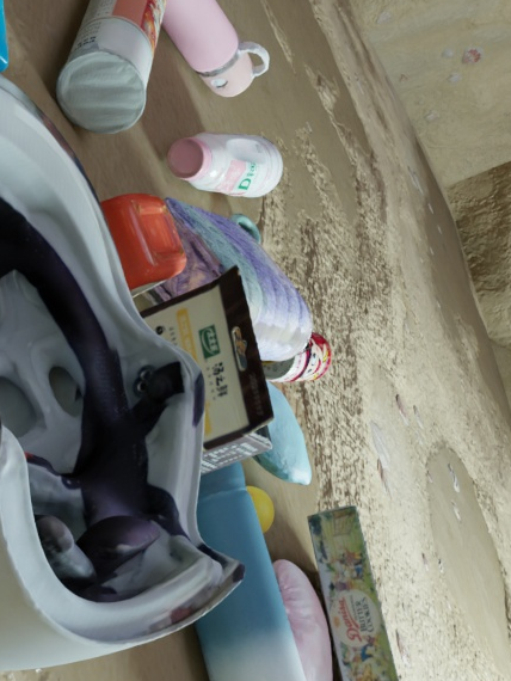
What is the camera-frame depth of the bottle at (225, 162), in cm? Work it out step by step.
Edges: (167, 160), (283, 169)
True span across the view ≈ 12.0 cm
Span in the image = √((283 − 167)² + (169 − 160)²) = 116 px
Focal length ≈ 1100 px
Distance = focal length × true span / span in the image = 1100 × 12.0 / 116 = 113.8 cm
